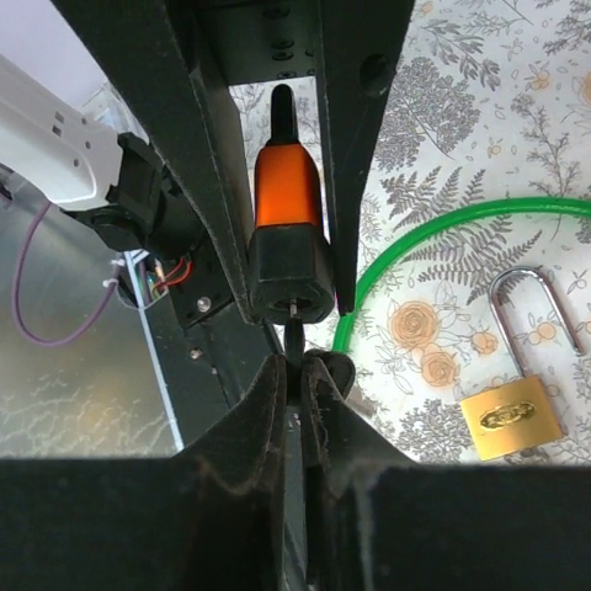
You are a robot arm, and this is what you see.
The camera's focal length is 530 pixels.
Of the statements the brass padlock is nearer or the orange-and-black lock cylinder @ (x=292, y=271) is nearer, regarding closeness to the lens, which one holds? the orange-and-black lock cylinder is nearer
Starting at the camera, which would the arm touch after the longer straight move, the brass padlock or the orange-and-black lock cylinder @ (x=292, y=271)? the brass padlock
Would a hand coming straight in from the right edge of the frame pass the brass padlock's horizontal position before reaching the orange-and-black lock cylinder @ (x=292, y=271)'s? yes
From the viewpoint of someone looking back toward the camera, is the orange-and-black lock cylinder @ (x=292, y=271) left of the brass padlock? no
